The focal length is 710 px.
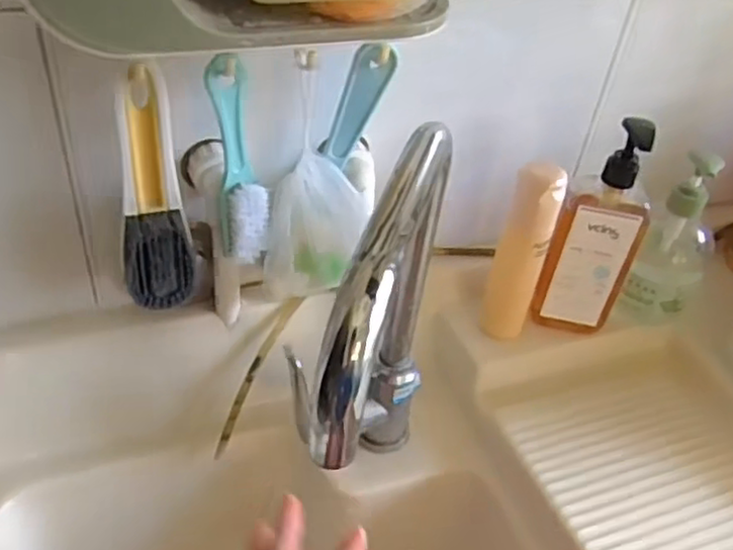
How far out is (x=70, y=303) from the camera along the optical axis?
56.7 centimetres

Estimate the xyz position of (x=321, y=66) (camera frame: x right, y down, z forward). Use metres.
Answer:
(-0.033, -0.151, 0.510)

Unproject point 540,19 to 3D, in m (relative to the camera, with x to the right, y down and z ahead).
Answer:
(0.151, -0.222, 0.613)

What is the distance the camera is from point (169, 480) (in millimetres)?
592

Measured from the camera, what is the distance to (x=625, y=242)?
1.939ft

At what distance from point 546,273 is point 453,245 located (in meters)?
0.104

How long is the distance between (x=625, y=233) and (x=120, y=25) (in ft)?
1.391

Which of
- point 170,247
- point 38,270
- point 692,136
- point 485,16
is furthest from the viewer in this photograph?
point 692,136

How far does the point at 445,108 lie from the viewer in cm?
67.0

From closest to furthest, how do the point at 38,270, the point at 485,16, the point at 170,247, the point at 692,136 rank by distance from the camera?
the point at 170,247, the point at 38,270, the point at 485,16, the point at 692,136

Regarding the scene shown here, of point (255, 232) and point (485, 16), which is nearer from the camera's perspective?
point (255, 232)

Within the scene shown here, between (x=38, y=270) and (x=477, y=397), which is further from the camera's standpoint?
(x=477, y=397)

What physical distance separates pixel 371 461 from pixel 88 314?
0.265 m

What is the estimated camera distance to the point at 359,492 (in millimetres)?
589

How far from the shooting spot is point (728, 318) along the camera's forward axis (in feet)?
2.387

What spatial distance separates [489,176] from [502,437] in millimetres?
244

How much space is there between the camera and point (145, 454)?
590 millimetres

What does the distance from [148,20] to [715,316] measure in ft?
2.105

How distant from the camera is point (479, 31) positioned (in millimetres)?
633

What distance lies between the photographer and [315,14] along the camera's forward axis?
0.405m

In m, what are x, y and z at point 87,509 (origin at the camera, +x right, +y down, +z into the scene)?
(-0.227, 0.190, 0.574)

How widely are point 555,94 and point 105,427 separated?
48.4 cm
